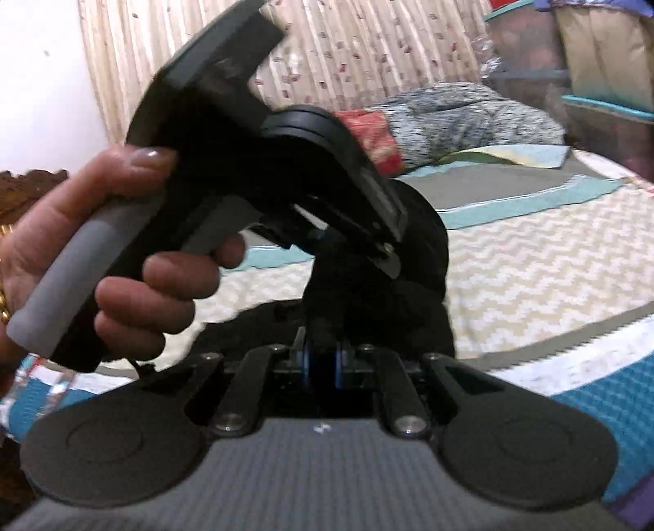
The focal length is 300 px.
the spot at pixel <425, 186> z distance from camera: 64.9 centimeters
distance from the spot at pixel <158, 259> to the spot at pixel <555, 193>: 60.1 centimeters
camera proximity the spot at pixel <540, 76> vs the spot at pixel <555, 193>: The spot at pixel <555, 193>
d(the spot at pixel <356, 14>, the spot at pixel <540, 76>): 84.0 centimeters
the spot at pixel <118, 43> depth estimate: 107.5 centimeters
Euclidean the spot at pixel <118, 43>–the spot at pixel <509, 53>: 193.7 centimeters
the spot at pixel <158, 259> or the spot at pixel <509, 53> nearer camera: The spot at pixel <158, 259>
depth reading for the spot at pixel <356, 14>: 103.7 centimeters
